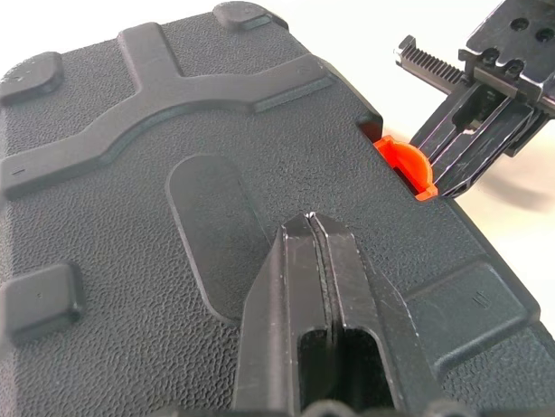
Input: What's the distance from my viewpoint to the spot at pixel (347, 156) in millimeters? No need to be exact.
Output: 117
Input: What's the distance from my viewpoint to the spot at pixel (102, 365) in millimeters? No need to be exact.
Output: 88
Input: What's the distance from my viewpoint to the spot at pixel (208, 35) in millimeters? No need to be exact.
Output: 151
